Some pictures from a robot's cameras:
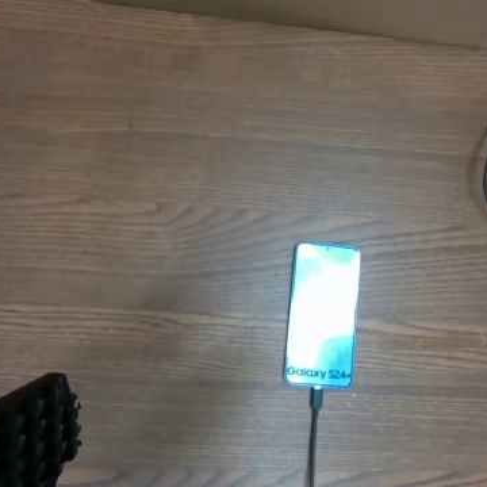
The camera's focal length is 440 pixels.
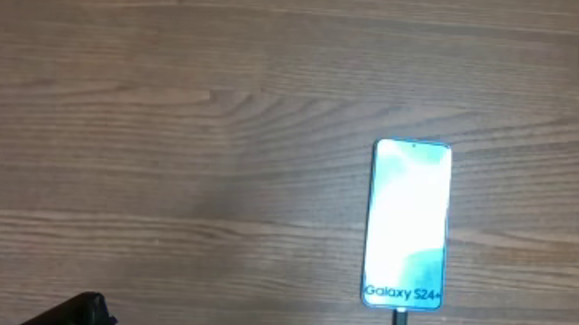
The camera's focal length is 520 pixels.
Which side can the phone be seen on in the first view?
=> right
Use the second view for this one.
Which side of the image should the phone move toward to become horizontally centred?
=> left
